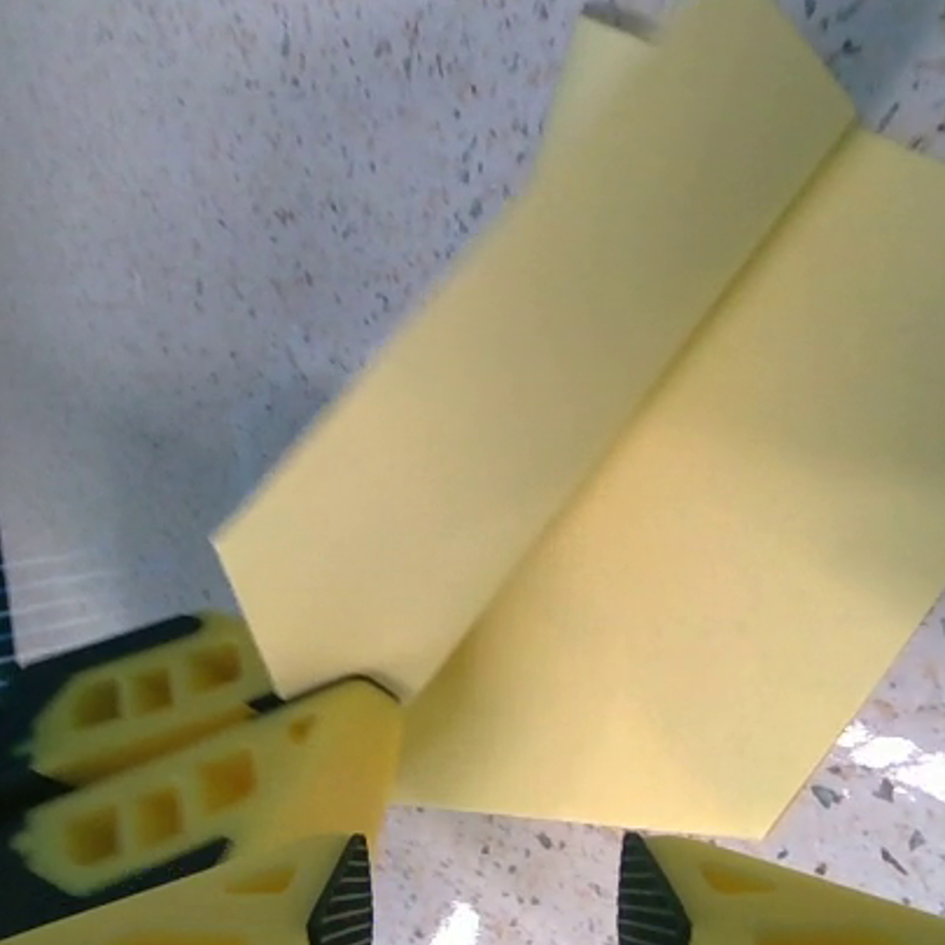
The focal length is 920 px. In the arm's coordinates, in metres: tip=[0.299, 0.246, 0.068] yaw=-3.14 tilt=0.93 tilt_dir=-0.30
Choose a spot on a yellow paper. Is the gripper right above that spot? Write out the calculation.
Yellow paper: at (388, 530)
Going straight down, the gripper lands at: (830, 725)
Offset right in the image ~ -0.048 m
Offset up in the image ~ 0.026 m
Image right, in the arm's axes = (cos(yaw), sin(yaw)) = (cos(-3.14), sin(-3.14)) = (-1.000, -0.002)
Image up, in the arm's axes = (-sin(yaw), cos(yaw)) = (0.002, -1.000)
Move = offset right * image right + offset up * image up = -0.048 * (-1.000, -0.002) + 0.026 * (0.002, -1.000) = (0.048, -0.026) m
Goal = tip + move = (0.299, 0.246) + (0.048, -0.026) = (0.347, 0.220) m
Distance to move = sqrt(0.048**2 + (-0.026)**2) = 0.055 m
Lined up (within 0.02 m)? 0.055 >= 0.02, so no
